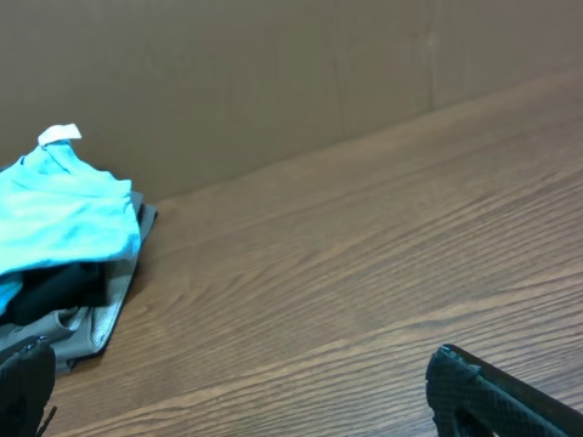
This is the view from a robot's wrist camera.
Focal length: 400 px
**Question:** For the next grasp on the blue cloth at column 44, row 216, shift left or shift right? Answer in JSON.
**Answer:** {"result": "left"}

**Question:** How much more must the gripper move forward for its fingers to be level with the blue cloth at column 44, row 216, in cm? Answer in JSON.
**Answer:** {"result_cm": 27.7}

